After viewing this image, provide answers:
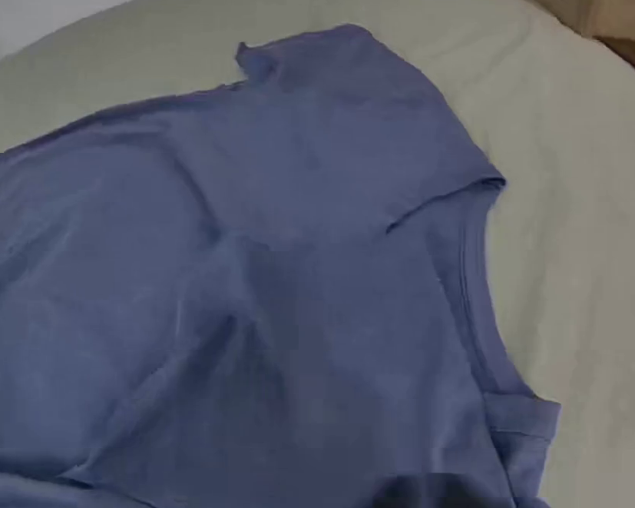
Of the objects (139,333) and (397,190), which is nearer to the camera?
(139,333)

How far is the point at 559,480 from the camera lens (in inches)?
6.44

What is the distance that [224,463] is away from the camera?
190 millimetres

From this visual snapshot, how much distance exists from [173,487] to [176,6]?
871 millimetres

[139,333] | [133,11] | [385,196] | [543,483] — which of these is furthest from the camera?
[133,11]

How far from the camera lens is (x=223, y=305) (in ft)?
0.840

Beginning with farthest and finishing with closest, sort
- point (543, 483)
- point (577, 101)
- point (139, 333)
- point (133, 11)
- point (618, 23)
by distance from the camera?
point (133, 11), point (618, 23), point (577, 101), point (139, 333), point (543, 483)

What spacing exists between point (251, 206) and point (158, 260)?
2.92 inches

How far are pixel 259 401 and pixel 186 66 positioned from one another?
1.529 feet

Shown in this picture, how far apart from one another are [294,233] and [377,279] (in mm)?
67

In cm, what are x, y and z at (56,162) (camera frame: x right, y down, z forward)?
(-28.3, -10.1, 41.9)

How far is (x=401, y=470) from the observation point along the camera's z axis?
0.576 feet

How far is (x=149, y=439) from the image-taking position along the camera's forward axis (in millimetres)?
210

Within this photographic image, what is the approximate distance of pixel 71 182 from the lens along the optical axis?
0.384 meters

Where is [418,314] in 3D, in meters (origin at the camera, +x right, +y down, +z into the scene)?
(0.055, 0.033, 0.232)

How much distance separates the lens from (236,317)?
0.819ft

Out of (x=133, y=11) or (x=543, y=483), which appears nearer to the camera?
(x=543, y=483)

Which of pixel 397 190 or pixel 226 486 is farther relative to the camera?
pixel 397 190

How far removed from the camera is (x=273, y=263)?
27.2 cm

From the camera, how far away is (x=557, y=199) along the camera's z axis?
0.919ft

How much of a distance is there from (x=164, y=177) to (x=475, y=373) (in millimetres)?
280

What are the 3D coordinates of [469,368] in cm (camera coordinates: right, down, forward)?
(7.6, 5.8, 20.7)
